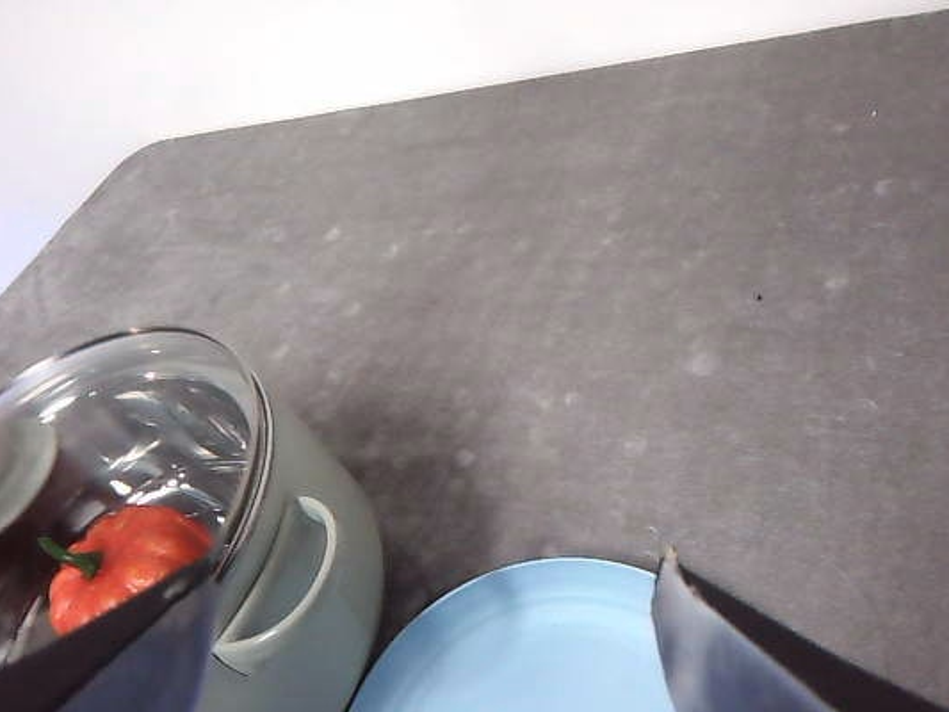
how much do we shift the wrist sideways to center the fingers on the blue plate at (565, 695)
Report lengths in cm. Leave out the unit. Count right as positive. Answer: +5.9
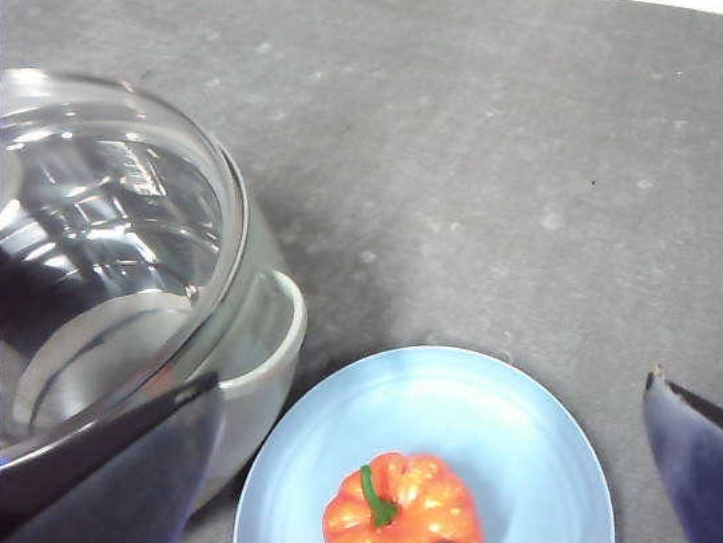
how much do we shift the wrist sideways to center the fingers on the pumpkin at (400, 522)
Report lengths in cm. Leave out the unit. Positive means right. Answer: -1.6
